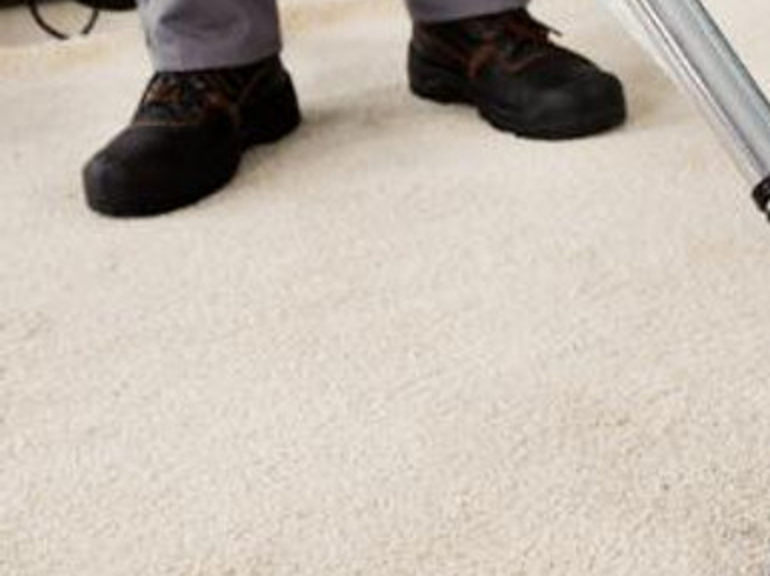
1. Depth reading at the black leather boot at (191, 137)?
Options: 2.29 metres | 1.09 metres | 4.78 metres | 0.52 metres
2.29 metres
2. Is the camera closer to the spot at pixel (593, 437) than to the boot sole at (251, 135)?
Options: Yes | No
Yes
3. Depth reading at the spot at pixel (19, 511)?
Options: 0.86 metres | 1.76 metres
1.76 metres
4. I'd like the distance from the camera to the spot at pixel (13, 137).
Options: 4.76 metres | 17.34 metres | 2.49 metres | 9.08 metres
2.49 metres
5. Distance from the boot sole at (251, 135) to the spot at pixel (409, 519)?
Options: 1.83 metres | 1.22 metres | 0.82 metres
0.82 metres
